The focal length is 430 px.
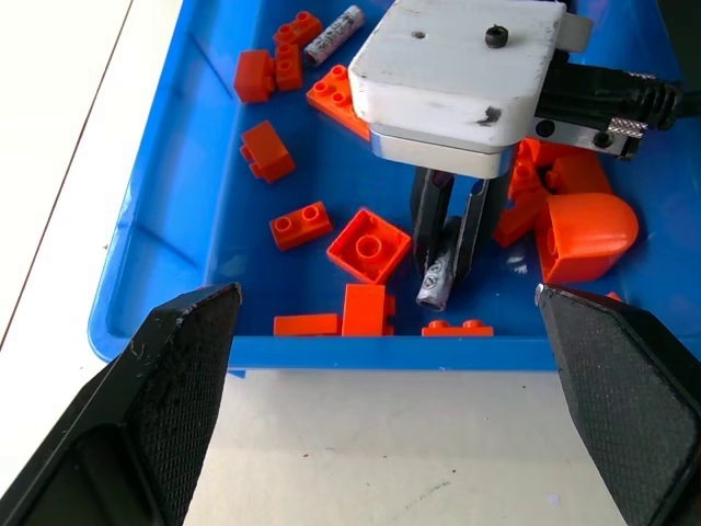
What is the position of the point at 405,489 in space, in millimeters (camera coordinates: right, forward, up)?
(23, 172, -90)

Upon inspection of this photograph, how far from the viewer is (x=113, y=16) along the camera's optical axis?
1.073 feet

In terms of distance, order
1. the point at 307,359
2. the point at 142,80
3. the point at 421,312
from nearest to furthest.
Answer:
1. the point at 307,359
2. the point at 421,312
3. the point at 142,80

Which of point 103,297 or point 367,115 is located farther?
point 103,297

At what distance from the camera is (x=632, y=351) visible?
67 millimetres

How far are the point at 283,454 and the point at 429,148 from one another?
141 millimetres

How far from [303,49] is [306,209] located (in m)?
0.124

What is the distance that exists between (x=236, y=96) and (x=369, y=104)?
0.183m

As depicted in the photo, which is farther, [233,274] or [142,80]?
[142,80]

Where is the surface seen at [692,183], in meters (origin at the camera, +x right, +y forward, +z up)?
(0.118, 0.146, 0.028)

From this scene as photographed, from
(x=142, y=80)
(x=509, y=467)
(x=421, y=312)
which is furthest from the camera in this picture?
(x=142, y=80)

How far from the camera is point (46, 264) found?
23.6cm

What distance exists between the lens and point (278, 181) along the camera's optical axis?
238mm

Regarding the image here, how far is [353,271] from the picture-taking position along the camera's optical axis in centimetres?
19.7

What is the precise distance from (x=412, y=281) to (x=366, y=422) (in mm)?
66

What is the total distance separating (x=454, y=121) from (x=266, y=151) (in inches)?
5.80

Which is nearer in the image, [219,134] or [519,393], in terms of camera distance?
[519,393]

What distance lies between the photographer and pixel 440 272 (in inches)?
7.40

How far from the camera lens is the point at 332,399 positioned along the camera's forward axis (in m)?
0.192

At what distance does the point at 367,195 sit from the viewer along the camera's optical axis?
22.5 centimetres

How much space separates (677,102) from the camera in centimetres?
11.8

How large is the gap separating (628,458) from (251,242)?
0.619ft

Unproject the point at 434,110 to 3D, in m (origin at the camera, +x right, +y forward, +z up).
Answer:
(0.020, 0.102, 0.037)
